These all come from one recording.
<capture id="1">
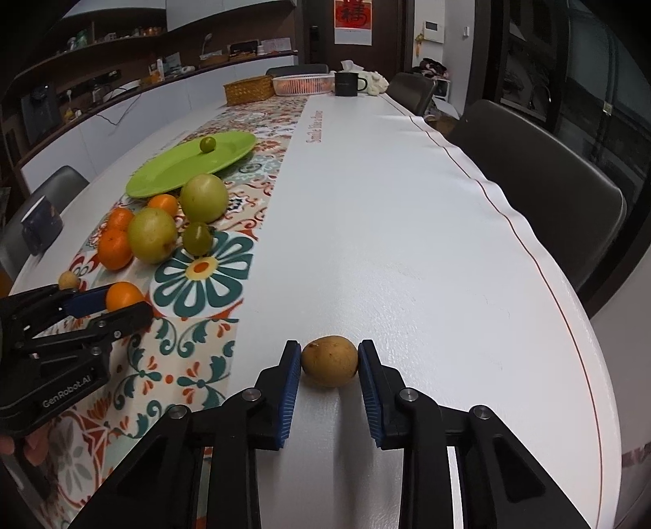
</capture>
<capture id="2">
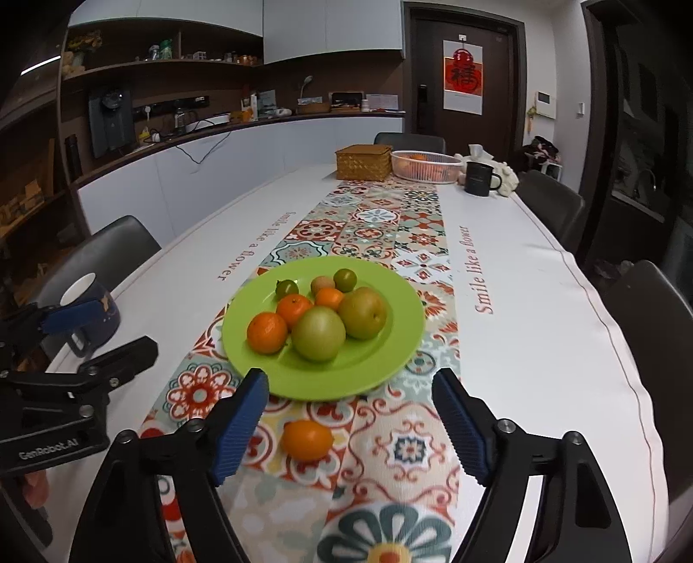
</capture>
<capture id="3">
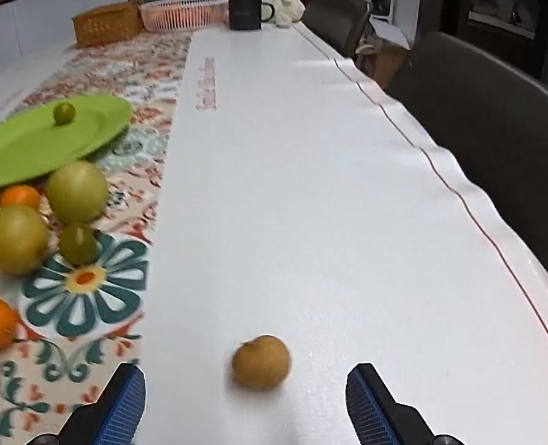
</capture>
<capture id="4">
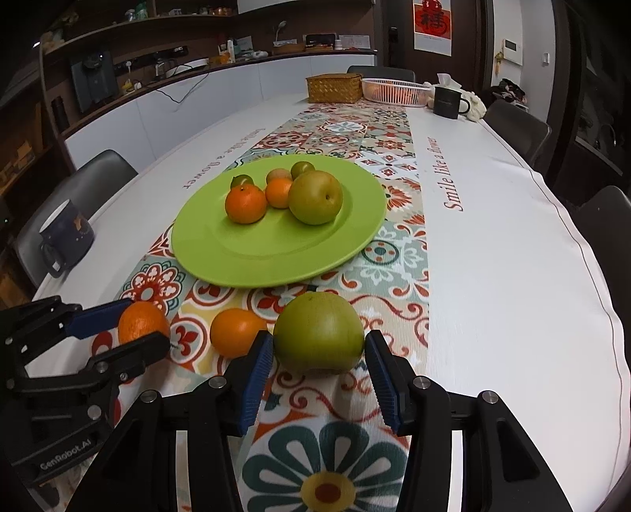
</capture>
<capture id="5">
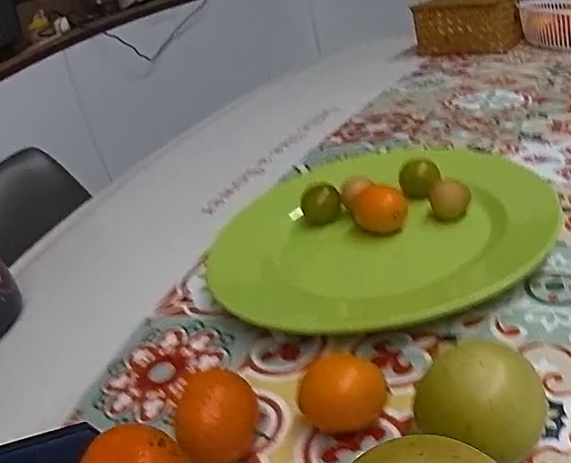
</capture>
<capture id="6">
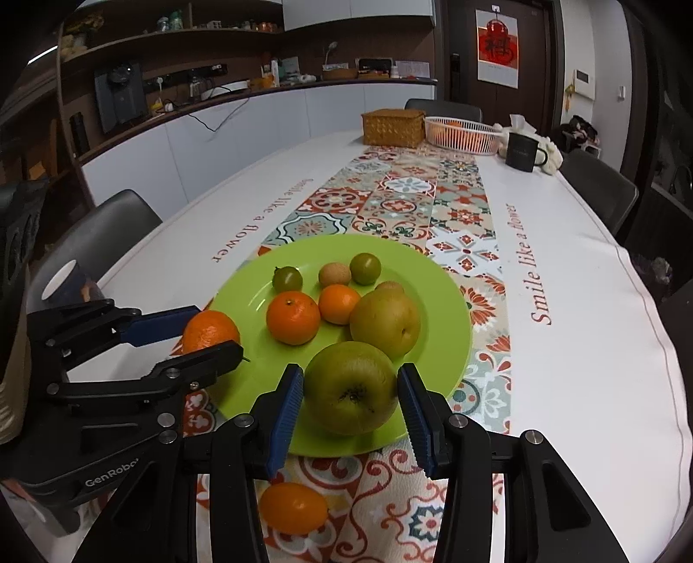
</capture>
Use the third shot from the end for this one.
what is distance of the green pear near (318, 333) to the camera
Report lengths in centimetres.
10.9

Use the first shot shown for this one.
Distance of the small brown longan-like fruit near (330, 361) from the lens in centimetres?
10.6

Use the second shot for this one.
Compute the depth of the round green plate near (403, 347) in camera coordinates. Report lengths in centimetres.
24.2

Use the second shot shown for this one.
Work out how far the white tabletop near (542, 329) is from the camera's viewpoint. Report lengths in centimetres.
27.2

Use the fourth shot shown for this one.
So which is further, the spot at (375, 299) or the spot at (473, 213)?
spot at (473, 213)

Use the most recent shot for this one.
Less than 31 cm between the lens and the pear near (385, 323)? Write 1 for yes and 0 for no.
1

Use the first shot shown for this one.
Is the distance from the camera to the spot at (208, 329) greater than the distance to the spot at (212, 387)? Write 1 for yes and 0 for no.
1

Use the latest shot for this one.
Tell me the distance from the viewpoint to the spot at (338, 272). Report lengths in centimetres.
22.6

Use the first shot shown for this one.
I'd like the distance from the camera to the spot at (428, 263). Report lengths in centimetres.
18.4

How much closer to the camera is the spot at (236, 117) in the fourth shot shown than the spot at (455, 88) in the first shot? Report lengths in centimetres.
70.9

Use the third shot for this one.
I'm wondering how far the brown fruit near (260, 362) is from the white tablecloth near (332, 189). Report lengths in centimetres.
18.4

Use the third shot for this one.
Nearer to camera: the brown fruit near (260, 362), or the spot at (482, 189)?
brown fruit near (260, 362)

